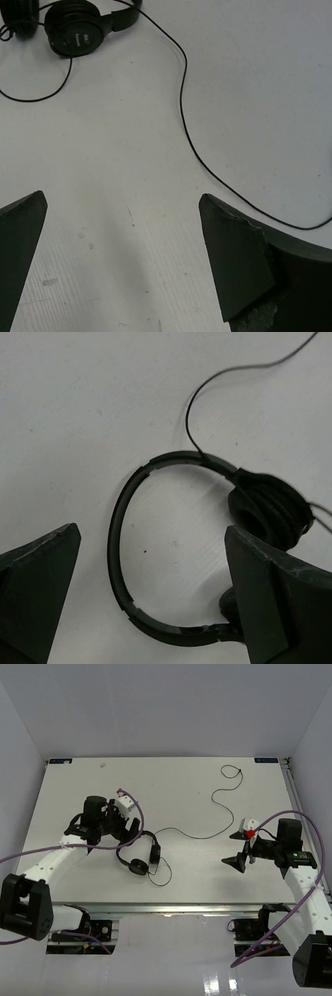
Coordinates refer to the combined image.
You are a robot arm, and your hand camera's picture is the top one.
1. Is the headphones located at 75,31 on the gripper's line, within 3 centimeters?
no
2. how far in front of the tool tip is the headphones located at 75,31, along the approach
23.5 centimeters
